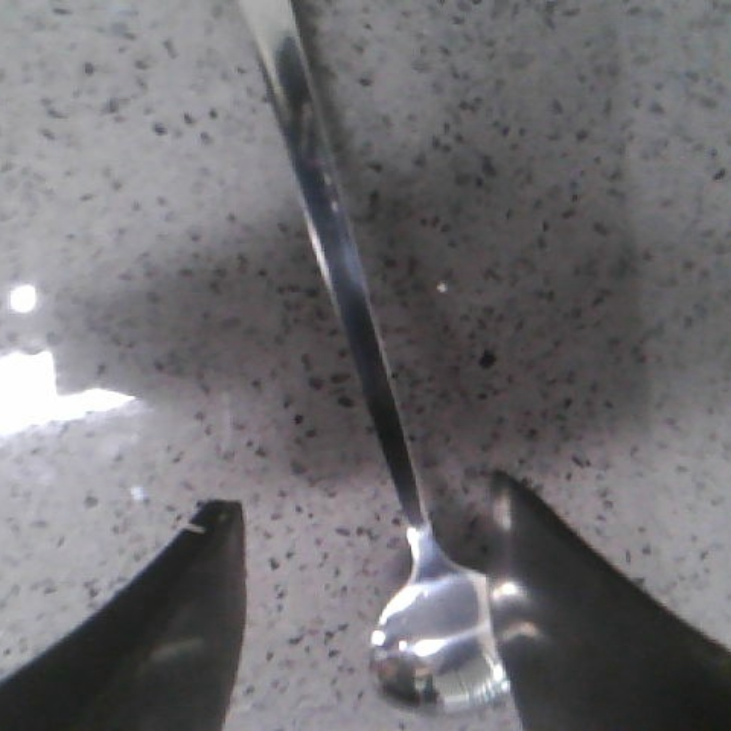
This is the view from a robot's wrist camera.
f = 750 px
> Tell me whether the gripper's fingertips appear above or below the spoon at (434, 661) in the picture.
Above
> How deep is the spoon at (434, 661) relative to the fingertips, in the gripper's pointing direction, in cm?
3.0 centimetres
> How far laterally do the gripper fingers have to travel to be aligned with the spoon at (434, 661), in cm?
Right 1.3 centimetres
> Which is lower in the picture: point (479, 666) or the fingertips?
Point (479, 666)
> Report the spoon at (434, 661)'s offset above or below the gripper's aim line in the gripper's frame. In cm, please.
Down 4.9 centimetres
